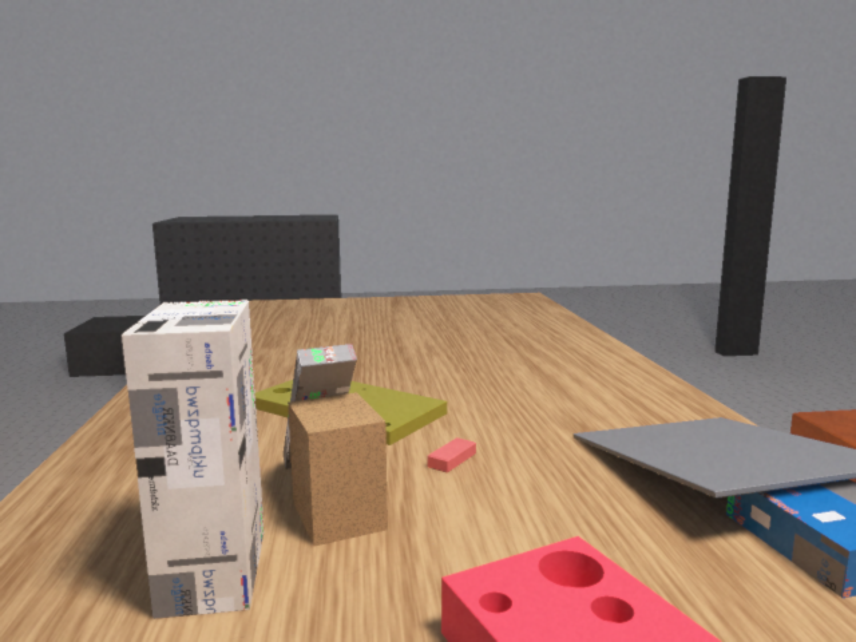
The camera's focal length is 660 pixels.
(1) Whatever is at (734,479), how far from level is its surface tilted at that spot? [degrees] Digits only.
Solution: 11
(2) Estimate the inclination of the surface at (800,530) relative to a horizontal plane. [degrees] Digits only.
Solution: 89
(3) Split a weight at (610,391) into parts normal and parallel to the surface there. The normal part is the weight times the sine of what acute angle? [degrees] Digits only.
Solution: 90
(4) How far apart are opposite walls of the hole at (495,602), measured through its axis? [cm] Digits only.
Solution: 1.8
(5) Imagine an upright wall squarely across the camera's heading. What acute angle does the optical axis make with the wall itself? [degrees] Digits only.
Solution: 78
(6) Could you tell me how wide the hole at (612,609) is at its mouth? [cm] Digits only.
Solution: 2.2
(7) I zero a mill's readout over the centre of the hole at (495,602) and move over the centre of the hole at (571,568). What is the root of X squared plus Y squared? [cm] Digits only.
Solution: 5.5
